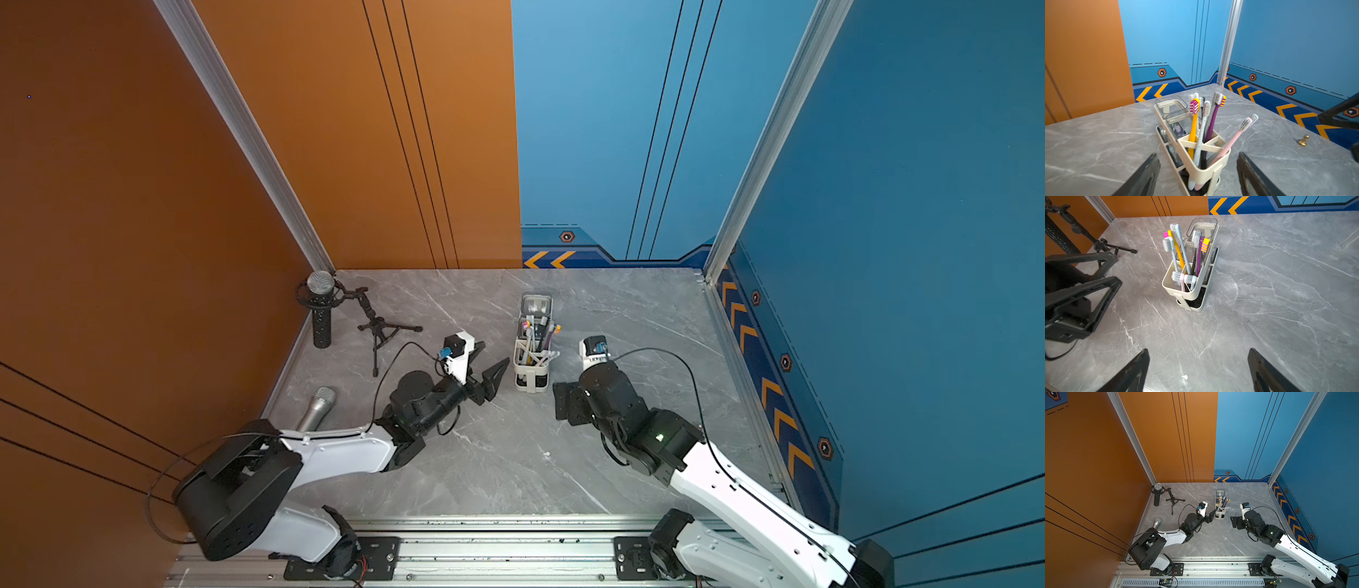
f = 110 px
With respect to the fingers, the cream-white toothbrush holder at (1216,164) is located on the right.
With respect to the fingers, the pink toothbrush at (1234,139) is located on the right.
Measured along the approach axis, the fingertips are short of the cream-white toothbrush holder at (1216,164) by 5.1 centimeters.
